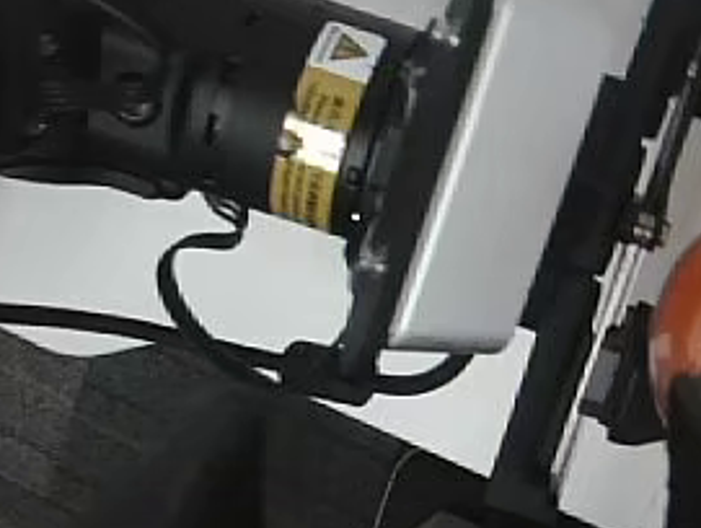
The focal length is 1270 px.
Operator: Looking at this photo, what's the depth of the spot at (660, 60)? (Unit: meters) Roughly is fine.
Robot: 0.29 m
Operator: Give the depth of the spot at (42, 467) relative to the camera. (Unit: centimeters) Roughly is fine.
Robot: 152 cm
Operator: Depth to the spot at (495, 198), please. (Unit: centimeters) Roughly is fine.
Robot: 23 cm
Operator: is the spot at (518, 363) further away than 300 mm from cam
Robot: yes
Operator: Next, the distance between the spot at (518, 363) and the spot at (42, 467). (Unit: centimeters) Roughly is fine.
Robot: 117 cm
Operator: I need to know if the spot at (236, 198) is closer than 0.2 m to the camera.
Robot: no
